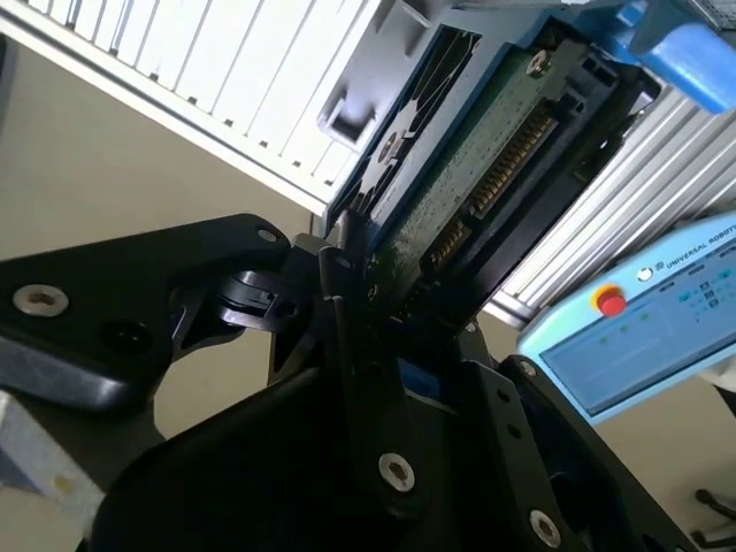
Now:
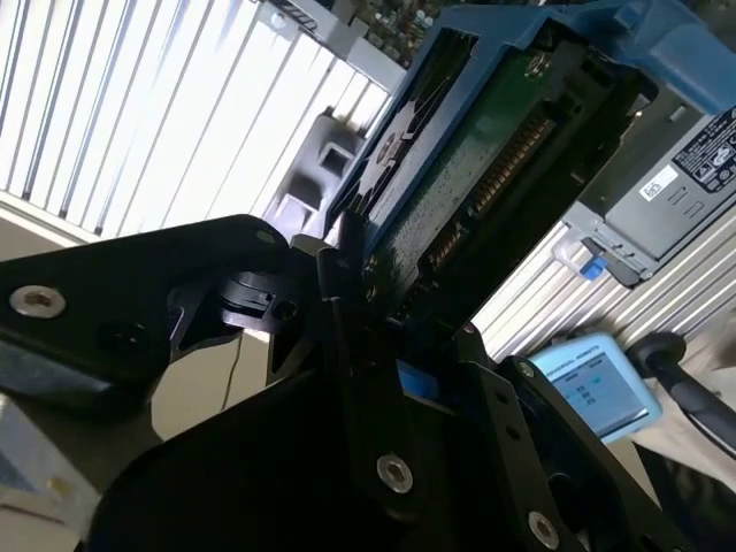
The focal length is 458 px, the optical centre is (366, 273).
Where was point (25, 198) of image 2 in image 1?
[64, 31]
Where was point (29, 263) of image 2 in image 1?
on the gripper
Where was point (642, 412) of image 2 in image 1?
out of view
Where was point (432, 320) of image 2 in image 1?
moved
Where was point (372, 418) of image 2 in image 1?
on the gripper
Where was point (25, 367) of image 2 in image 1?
on the gripper
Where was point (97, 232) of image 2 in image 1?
[148, 80]
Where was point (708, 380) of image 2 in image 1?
out of view
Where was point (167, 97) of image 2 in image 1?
out of view
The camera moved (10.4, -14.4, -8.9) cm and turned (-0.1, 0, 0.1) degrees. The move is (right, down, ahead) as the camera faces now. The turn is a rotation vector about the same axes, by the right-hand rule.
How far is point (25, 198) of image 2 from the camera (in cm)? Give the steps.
Match in image 1: (64, 31)
Lens distortion: small
Without the rotation = (64, 31) rotated by (0.1, 0, -0.1) degrees = (63, 31)
Parallax in y = 31 - 198 = -167 px
Pixels from centre = 31 - 273 = -242 px
Depth = (focal length · move down - pixels from centre · move ahead) / parallax = (458 · (-14.4) - (-242) · (-8.9)) / (-167) = (-6595.2 - 2153.8) / (-167) = -8749 / (-167) = 52.4 cm
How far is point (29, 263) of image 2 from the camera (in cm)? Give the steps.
Match in image 1: it moves with the camera, so can't triangulate
Depth by eye ≈ 7.2 cm
